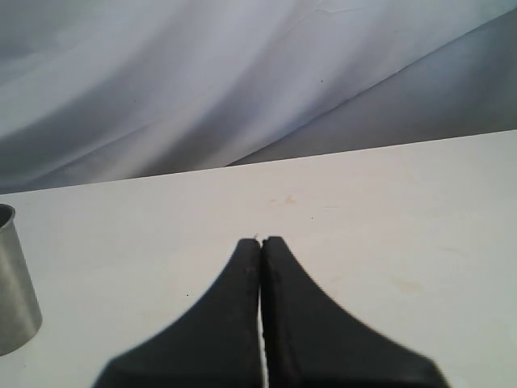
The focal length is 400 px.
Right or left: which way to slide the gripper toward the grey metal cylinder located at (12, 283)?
left
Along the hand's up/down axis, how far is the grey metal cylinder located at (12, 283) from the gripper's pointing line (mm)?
down 135 mm
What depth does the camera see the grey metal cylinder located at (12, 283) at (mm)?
~344 mm
